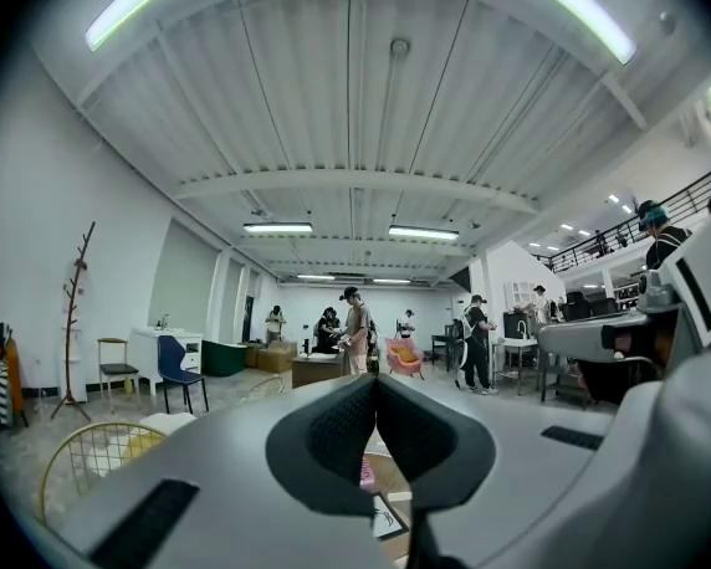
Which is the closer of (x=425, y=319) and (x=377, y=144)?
(x=377, y=144)

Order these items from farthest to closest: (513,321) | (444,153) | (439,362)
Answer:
(439,362), (513,321), (444,153)

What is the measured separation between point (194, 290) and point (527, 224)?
5937 millimetres

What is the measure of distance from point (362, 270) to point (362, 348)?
9.945 ft

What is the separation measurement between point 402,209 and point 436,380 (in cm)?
320.4

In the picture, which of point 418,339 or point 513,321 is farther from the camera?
point 418,339

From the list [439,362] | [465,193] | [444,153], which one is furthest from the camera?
[439,362]

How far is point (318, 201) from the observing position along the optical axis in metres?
2.69

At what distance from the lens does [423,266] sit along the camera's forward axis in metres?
4.97

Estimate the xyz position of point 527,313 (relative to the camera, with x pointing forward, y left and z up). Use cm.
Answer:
(254.1, -300.2, -52.5)

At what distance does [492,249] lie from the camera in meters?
3.20

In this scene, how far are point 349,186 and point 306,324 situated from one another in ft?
13.03

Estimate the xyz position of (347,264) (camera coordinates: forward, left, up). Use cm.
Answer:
(514.7, 22.4, 56.1)

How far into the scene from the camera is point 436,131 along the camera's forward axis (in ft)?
4.63

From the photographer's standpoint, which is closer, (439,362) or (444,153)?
(444,153)

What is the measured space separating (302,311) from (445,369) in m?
3.99

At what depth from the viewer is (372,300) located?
524.9 centimetres

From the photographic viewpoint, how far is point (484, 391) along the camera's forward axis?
2.31 meters

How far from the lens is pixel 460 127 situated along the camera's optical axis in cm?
131.4

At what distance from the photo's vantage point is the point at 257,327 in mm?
4862

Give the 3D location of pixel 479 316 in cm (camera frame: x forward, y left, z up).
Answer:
(251.5, -187.7, -49.1)

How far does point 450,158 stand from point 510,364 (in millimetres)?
3456

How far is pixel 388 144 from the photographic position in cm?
166.0
